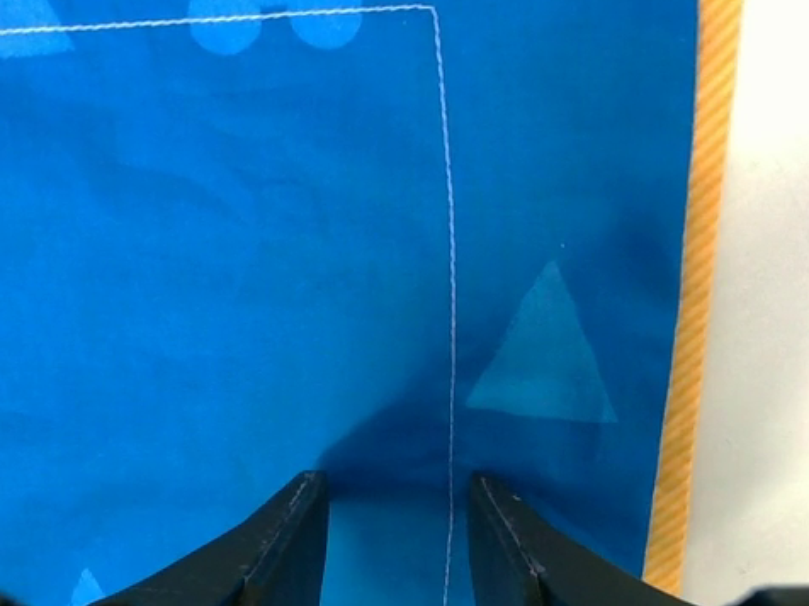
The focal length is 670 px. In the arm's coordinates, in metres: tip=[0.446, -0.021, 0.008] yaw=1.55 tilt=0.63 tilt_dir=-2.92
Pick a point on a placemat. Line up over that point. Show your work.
Placemat: pixel (164, 243)
Going straight down, the gripper lands at: (398, 481)
Error right in the picture: about -0.052 m
Error up in the picture: about 0.053 m
Picture right, in the arm's axes = (cos(yaw), sin(yaw)) = (cos(1.55), sin(1.55)) = (0.021, 1.000)
Picture up, in the arm's axes = (-sin(yaw), cos(yaw)) = (-1.000, 0.021)
Move = error right * picture right + error up * picture up = -0.052 * (0.021, 1.000) + 0.053 * (-1.000, 0.021) = (-0.054, -0.051) m
New position = tip + move = (0.446, -0.021) + (-0.054, -0.051) = (0.392, -0.072) m
Distance to move = sqrt((-0.054)^2 + (-0.051)^2) = 0.074 m
Lined up to begin with (within 0.02 m)? 0.074 >= 0.02, so no
